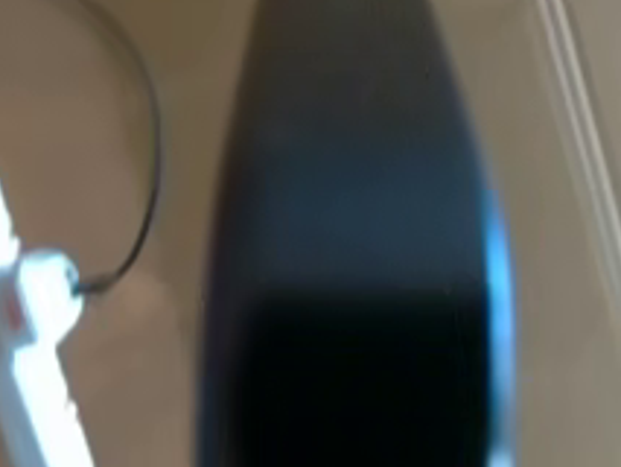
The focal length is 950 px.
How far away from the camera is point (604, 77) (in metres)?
0.912

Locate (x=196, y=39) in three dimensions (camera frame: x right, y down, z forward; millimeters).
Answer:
(-115, -194, 949)

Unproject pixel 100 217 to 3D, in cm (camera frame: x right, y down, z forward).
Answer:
(-18.0, -1.4, 80.3)

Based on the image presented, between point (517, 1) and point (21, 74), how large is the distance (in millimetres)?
471

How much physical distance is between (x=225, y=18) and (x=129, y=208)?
0.215 m

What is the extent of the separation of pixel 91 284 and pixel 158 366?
0.468ft

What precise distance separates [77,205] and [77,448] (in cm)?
24.7

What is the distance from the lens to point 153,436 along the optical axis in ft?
2.555

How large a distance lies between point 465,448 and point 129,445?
71.3cm

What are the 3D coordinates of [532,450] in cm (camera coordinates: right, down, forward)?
(21.9, 21.6, 94.8)

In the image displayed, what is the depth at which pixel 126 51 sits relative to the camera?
958 mm

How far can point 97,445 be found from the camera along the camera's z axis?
66.5 cm

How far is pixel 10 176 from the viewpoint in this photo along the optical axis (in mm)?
644

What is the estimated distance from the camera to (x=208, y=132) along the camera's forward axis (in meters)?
0.956

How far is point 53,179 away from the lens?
2.366ft

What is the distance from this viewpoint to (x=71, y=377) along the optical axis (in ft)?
2.140

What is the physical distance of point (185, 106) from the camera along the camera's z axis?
956 millimetres

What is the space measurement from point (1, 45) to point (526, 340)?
0.560m
